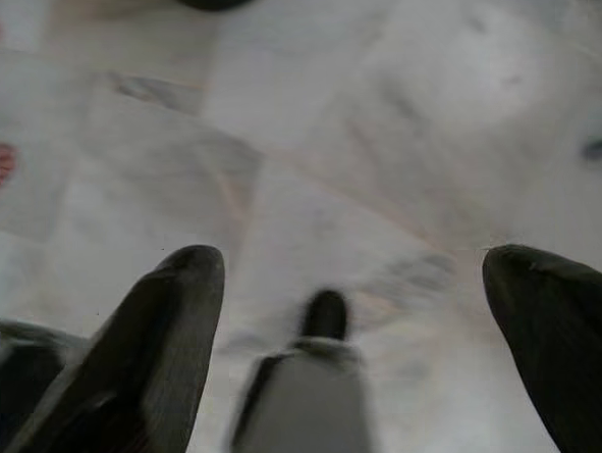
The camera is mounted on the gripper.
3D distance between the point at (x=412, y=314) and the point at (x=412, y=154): 244 mm
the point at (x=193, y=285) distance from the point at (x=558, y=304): 64 mm
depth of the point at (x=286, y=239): 645 mm
